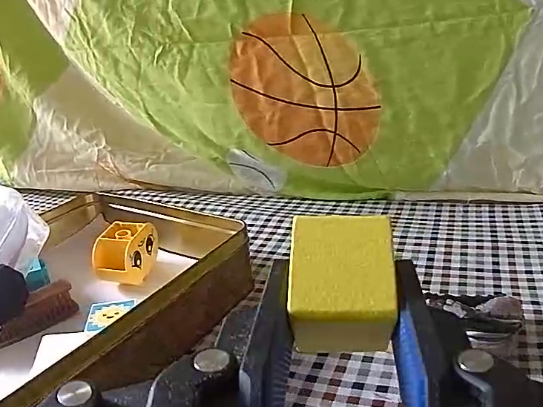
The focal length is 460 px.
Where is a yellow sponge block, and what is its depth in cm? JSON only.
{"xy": [343, 299], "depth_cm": 9.9}
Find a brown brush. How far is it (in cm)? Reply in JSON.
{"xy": [50, 302], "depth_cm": 26.3}
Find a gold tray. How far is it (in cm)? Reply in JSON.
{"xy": [166, 325], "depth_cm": 23.7}
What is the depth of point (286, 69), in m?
0.451
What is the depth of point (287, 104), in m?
0.458
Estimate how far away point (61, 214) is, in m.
0.371
